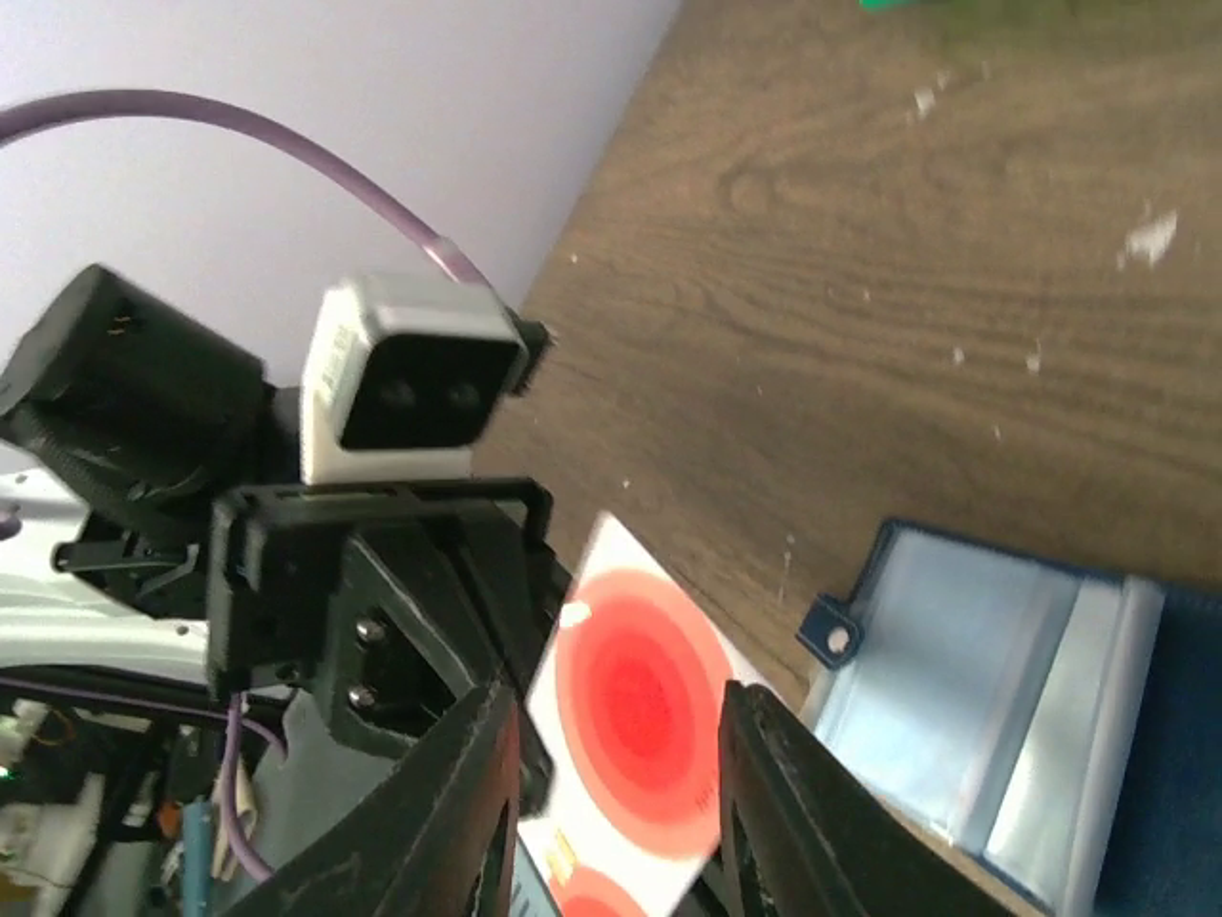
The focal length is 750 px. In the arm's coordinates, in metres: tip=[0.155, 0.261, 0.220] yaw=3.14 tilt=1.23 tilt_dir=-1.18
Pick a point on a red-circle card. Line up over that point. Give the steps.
Red-circle card: at (634, 669)
Going straight down, the gripper lands at: (1157, 868)
Gap right in the picture ≈ -0.030 m
Gap up in the picture ≈ 0.023 m
Picture right, in the arm's axes = (cos(yaw), sin(yaw)) = (cos(3.14), sin(3.14)) = (-1.000, 0.002)
Picture up, in the arm's axes = (-sin(yaw), cos(yaw)) = (-0.002, -1.000)
Move = gap right × picture right + gap up × picture up = -0.030 × (-1.000, 0.002) + 0.023 × (-0.002, -1.000) = (0.030, -0.023) m
Target = tip + move = (0.155, 0.261) + (0.030, -0.023) = (0.185, 0.238) m
Length of the move = √(0.030² + (-0.023)²) = 0.038 m
Lined up already (within 0.02 m)? 0.038 ≥ 0.02, so no
